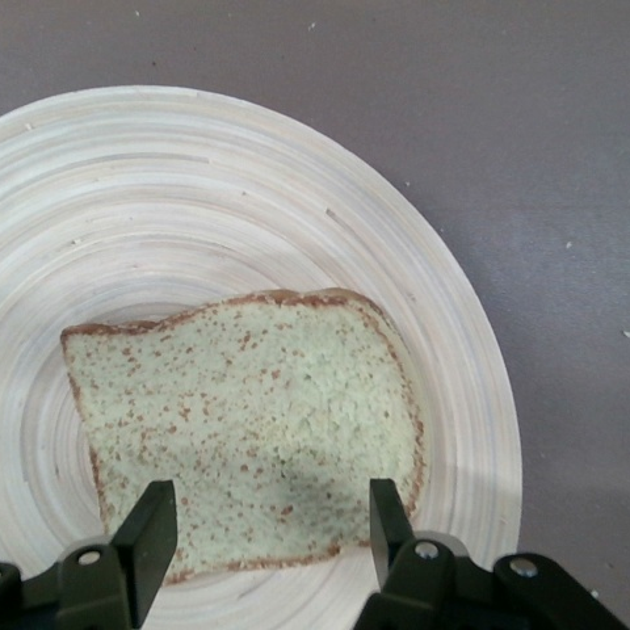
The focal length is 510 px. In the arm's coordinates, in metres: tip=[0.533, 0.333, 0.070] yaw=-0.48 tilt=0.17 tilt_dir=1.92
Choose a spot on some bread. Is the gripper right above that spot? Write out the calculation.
Bread: pixel (251, 408)
Spot straight below the gripper: (287, 469)
Gap right in the image ~ -0.015 m
Gap up in the image ~ 0.024 m
Image right, in the arm's axes = (cos(yaw), sin(yaw)) = (cos(-0.48), sin(-0.48)) = (0.887, -0.462)
Image up, in the arm's axes = (-sin(yaw), cos(yaw)) = (0.462, 0.887)
Move = gap right * image right + gap up * image up = -0.015 * (0.887, -0.462) + 0.024 * (0.462, 0.887) = (-0.002, 0.028) m
New position = tip + move = (0.533, 0.333) + (-0.002, 0.028) = (0.531, 0.361) m
Distance to move = sqrt((-0.002)**2 + 0.028**2) = 0.028 m
Lined up (within 0.02 m)? 0.028 >= 0.02, so no
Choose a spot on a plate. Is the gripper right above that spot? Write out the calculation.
Plate: pixel (28, 236)
Spot straight below the gripper: (287, 469)
Gap right in the image ~ -0.107 m
Gap up in the image ~ 0.095 m
Image right, in the arm's axes = (cos(yaw), sin(yaw)) = (cos(-0.48), sin(-0.48)) = (0.887, -0.462)
Image up, in the arm's axes = (-sin(yaw), cos(yaw)) = (0.462, 0.887)
Move = gap right * image right + gap up * image up = -0.107 * (0.887, -0.462) + 0.095 * (0.462, 0.887) = (-0.051, 0.134) m
New position = tip + move = (0.533, 0.333) + (-0.051, 0.134) = (0.482, 0.467) m
Distance to move = sqrt((-0.051)**2 + 0.134**2) = 0.143 m
Lined up (within 0.02 m)? 0.143 >= 0.02, so no
